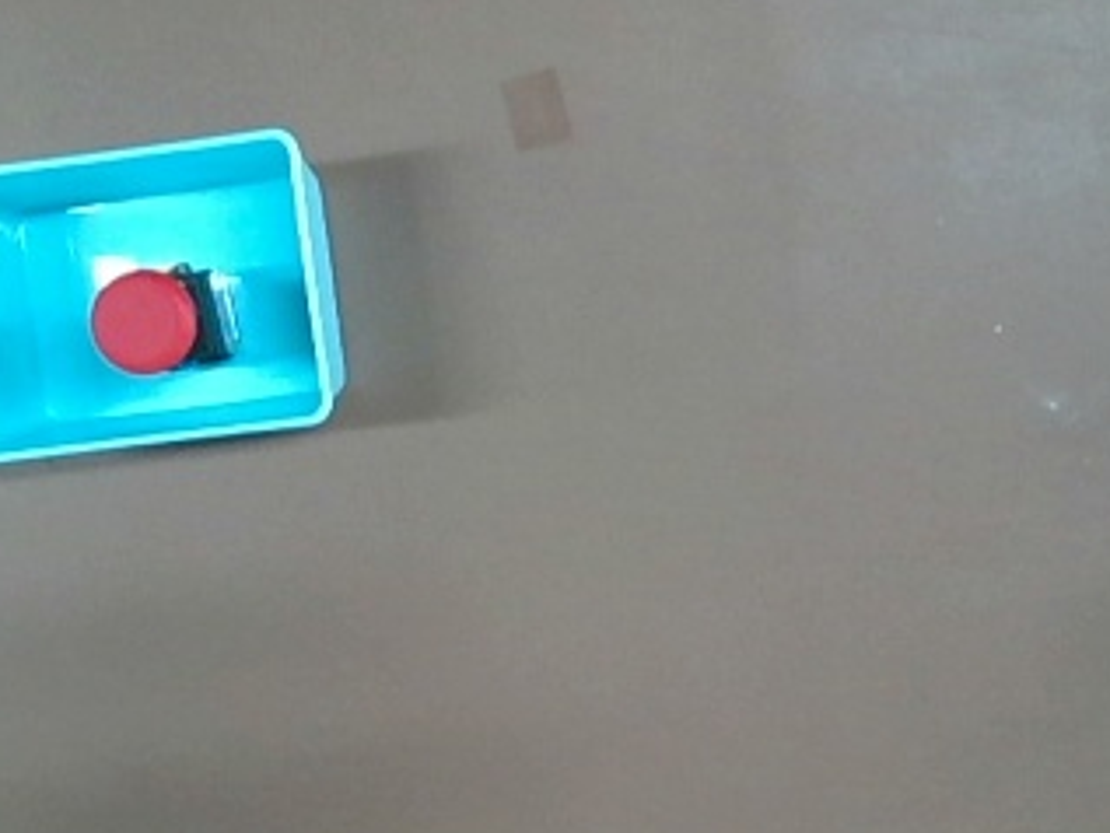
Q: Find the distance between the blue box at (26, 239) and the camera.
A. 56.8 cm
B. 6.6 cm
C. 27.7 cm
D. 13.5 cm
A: A
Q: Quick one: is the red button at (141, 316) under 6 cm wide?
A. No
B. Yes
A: B
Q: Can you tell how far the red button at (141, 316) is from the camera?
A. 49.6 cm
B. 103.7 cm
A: A
